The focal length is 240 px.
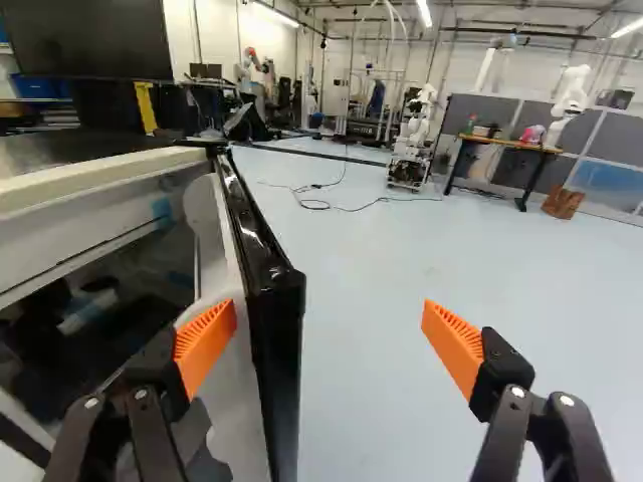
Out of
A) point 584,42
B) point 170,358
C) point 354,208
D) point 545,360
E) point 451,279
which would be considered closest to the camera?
point 170,358

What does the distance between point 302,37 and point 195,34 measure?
3873 millimetres

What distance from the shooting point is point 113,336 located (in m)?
0.52

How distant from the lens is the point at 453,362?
0.14 meters

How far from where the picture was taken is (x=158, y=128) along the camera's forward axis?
3.74 metres

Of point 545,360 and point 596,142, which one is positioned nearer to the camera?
point 545,360

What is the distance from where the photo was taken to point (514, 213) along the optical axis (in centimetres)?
285.2

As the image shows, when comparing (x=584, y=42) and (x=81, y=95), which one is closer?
(x=81, y=95)

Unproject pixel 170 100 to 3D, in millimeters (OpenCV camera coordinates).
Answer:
(-2421, -2275, 3557)

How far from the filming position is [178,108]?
3.64 m

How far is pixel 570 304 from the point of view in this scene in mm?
1501

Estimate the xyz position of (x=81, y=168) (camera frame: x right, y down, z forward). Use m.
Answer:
(-0.328, -0.110, 0.307)

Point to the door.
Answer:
(263,256)

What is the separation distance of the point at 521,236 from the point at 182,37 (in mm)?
7407

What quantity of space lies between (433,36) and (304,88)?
3908 mm

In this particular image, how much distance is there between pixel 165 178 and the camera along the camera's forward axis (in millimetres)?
490

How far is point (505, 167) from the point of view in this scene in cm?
323.6

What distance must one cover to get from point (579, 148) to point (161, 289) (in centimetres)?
438.9
